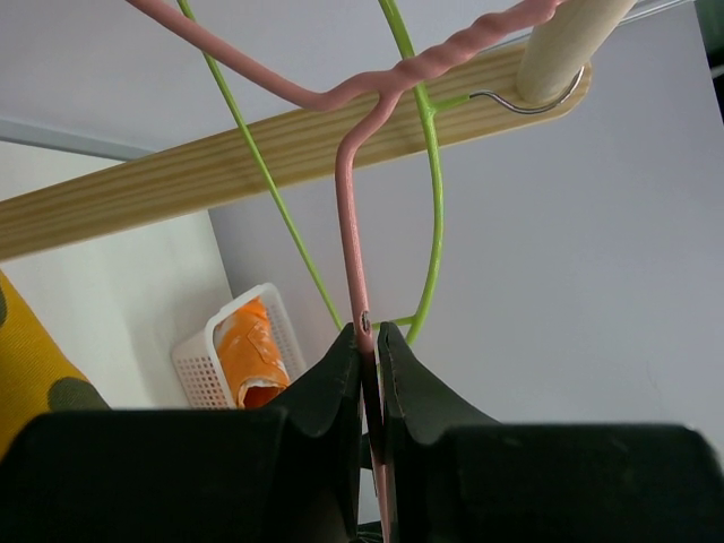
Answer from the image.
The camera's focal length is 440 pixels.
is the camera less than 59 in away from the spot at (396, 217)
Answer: Yes.
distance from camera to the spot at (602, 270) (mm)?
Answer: 782 mm.
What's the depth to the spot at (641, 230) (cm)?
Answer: 76.0 cm.
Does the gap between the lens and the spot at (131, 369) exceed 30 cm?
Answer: Yes.
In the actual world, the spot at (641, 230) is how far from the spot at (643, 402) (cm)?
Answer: 31.0 cm.
